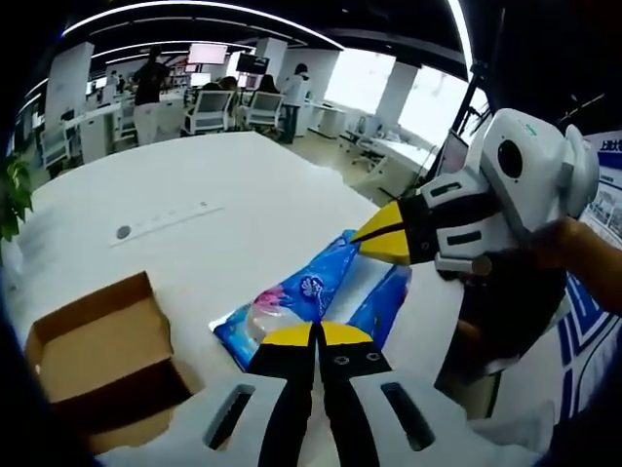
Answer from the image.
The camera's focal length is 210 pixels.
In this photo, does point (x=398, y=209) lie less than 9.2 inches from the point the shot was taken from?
Yes

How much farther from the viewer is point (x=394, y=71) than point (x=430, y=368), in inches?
Roughly 124.9 inches

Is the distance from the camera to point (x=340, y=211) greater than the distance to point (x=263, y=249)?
Yes

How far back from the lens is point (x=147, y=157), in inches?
Roughly 21.6 inches

